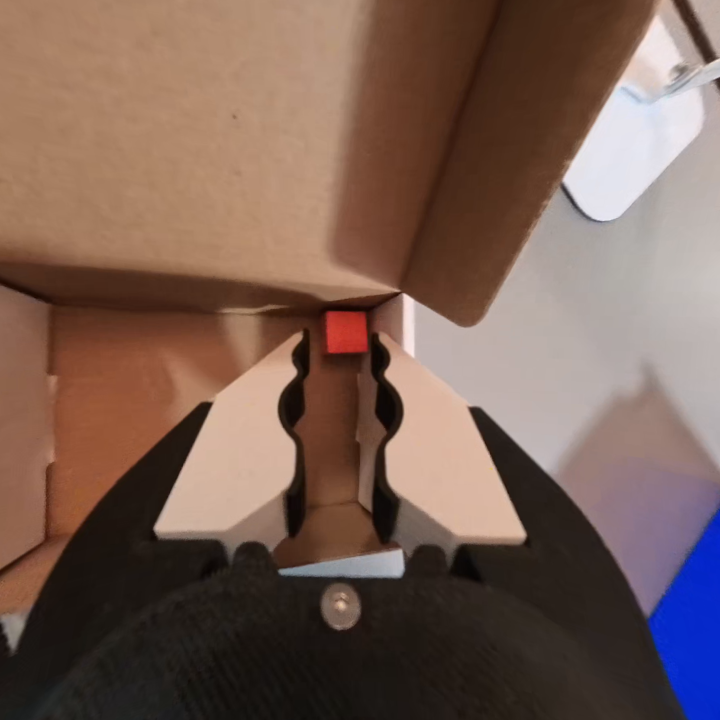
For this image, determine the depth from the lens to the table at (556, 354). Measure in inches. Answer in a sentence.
The table at (556, 354) appears at a camera distance of 9.5 in.
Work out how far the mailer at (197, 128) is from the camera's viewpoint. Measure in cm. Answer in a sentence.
Along the camera's viewing axis, the mailer at (197, 128) is 8.9 cm out.
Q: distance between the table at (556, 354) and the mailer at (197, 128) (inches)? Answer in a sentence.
Taking depth into account, the table at (556, 354) and the mailer at (197, 128) are 9.4 in apart.
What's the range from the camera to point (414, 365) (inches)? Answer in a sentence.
From the viewpoint of this photo, point (414, 365) is 4.4 in away.
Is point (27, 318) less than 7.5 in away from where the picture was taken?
Yes.
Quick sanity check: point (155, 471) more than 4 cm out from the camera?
Yes.
